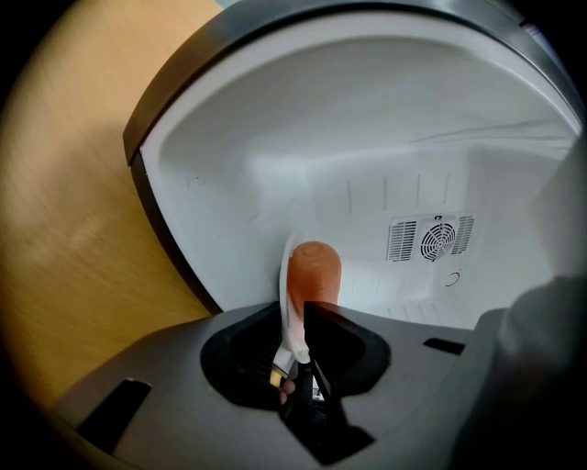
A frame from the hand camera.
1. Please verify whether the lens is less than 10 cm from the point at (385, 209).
No
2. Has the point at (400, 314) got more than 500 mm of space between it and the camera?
No
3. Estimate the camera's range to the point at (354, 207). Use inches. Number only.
8.6
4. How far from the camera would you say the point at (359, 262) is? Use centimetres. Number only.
26.5
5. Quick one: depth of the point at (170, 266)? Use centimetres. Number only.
8.0
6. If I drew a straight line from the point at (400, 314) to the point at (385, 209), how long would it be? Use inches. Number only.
10.1
